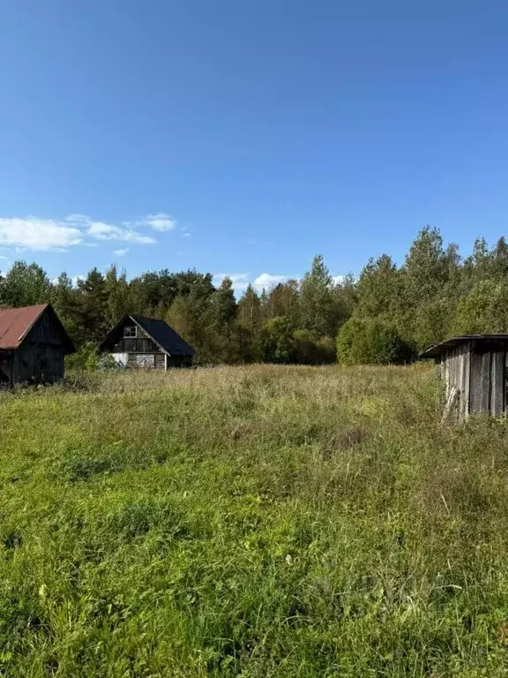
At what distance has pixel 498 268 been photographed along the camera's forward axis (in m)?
43.7

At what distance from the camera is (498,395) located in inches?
385

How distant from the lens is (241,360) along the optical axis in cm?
4509

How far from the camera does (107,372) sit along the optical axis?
3052 centimetres

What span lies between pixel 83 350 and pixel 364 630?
3648 centimetres

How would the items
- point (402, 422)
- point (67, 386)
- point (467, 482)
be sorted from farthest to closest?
point (67, 386)
point (402, 422)
point (467, 482)

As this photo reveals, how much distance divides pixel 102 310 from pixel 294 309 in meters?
22.8

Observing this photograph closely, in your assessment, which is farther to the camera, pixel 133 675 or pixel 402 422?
pixel 402 422

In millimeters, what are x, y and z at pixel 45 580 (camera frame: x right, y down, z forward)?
(-1892, 2188, 4004)

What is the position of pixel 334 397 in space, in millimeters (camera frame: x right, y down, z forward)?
(2598, 1888, 14211)

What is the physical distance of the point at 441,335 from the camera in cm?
3594

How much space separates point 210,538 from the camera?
480 cm

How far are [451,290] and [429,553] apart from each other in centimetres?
4055

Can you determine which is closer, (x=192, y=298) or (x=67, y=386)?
(x=67, y=386)

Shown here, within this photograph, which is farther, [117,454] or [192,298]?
[192,298]

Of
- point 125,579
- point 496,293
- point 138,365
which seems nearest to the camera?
point 125,579

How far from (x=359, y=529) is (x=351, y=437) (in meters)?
3.74

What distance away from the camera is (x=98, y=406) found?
13258 millimetres

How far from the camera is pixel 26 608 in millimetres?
3658

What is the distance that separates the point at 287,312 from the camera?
56.0 meters

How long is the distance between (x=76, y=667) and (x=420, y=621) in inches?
98.8

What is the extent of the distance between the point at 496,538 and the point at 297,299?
53835 mm

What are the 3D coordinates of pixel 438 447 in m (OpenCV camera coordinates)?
(3.23, 1.89, 7.71)
